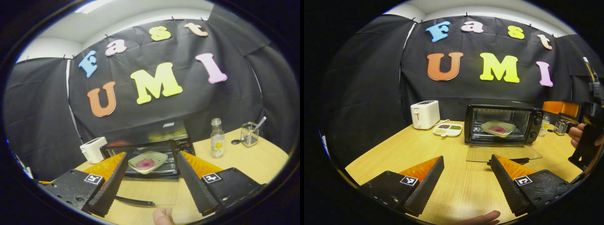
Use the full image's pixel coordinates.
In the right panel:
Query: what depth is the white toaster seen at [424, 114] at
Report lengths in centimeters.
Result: 53.6 centimeters
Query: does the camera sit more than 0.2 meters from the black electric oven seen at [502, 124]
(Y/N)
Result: Y
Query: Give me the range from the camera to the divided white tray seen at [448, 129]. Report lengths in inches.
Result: 20.9 inches
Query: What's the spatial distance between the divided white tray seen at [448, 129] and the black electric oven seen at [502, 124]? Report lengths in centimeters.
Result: 28.4 centimeters
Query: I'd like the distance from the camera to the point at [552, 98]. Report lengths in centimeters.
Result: 55.7 centimeters
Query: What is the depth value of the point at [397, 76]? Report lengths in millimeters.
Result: 690 millimeters
